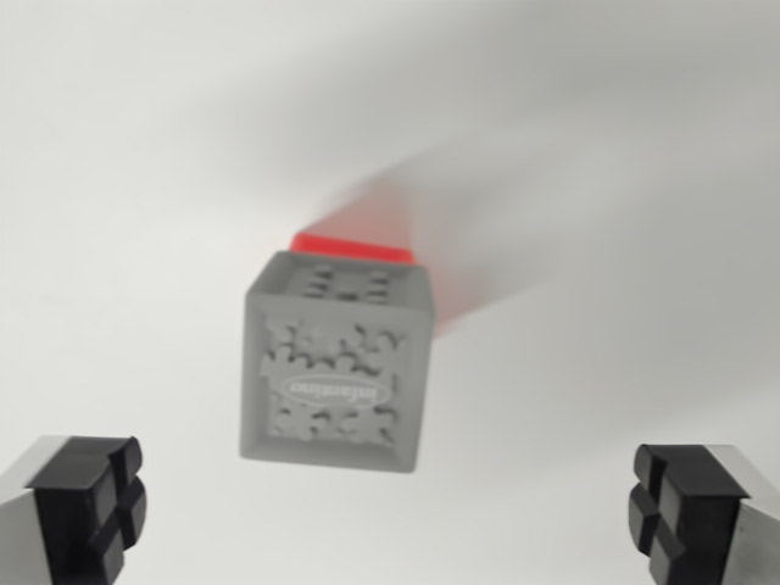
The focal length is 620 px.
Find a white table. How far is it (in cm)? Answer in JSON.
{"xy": [134, 159], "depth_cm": 27.1}
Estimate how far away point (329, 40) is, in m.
0.257
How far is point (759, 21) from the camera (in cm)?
25.6
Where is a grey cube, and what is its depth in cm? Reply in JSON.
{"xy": [335, 366], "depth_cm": 18.5}
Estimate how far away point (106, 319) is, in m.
0.293
